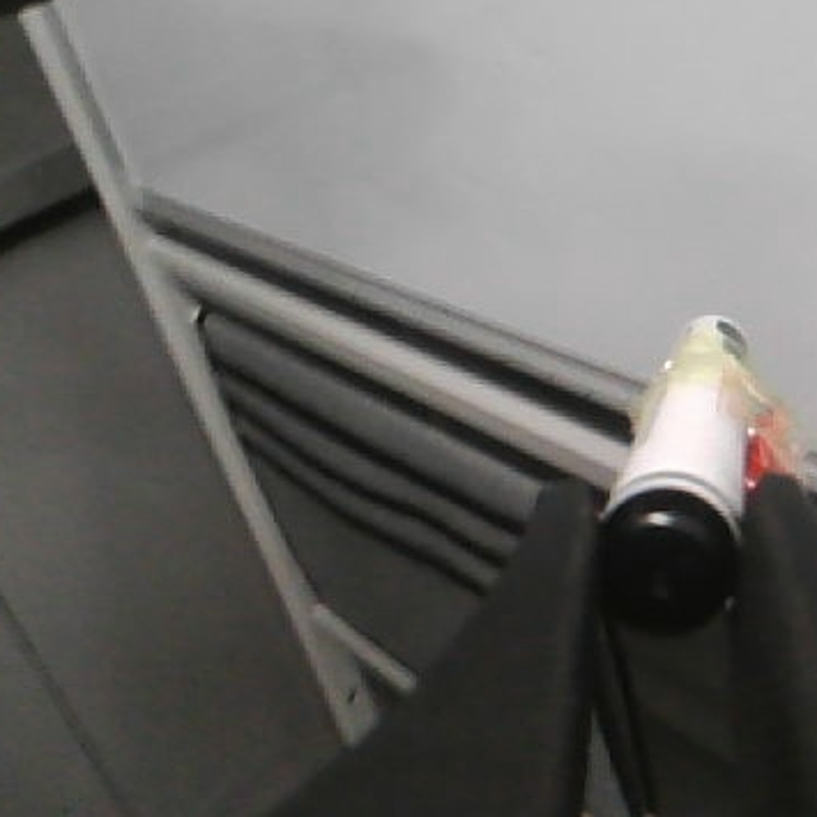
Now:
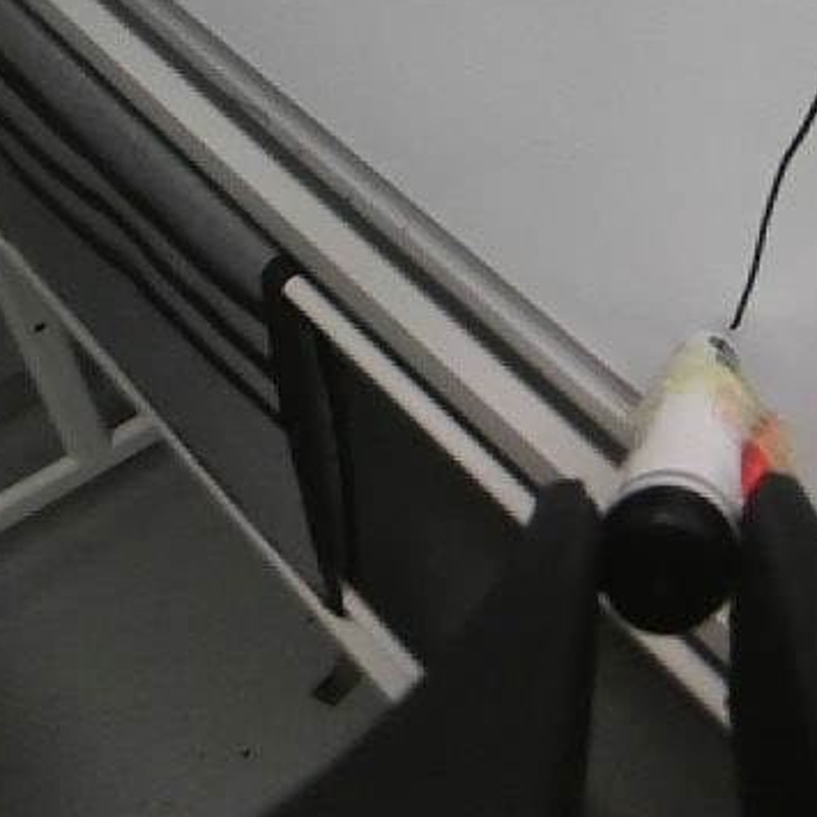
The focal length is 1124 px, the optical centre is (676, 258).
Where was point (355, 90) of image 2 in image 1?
[576, 314]
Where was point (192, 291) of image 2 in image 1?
[489, 542]
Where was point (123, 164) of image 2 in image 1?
[425, 459]
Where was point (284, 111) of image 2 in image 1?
[533, 353]
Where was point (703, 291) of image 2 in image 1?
[814, 342]
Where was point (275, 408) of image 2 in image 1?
hidden
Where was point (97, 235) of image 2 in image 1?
[411, 533]
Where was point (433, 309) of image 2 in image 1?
hidden
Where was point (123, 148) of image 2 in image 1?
[423, 446]
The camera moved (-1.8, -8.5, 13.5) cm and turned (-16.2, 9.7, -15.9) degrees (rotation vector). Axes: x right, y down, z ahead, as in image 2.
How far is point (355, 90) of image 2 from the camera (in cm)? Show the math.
Match in image 1: (576, 314)
Lens distortion: small
Without the rotation = (576, 314) rotated by (16.2, -9.7, 15.9) degrees = (408, -68)
Parallax in y = -68 - 90 = -158 px
Pixels from centre = -68 - 258 = -326 px
Depth = (focal length · move down - pixels from centre · move ahead) / parallax = (1124 · (-8.5) - (-326) · 13.5) / (-158) = (-9554 - (-4401)) / (-158) = -5153 / (-158) = 32.6 cm
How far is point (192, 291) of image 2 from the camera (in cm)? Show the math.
Match in image 1: (489, 542)
Lens distortion: small
Without the rotation = (489, 542) rotated by (16.2, -9.7, 15.9) degrees = (265, 137)
Parallax in y = 137 - 291 = -154 px
Pixels from centre = 137 - 258 = -121 px
Depth = (focal length · move down - pixels from centre · move ahead) / parallax = (1124 · (-8.5) - (-121) · 13.5) / (-154) = (-9554 - (-1633.5)) / (-154) = -7920.5 / (-154) = 51.4 cm
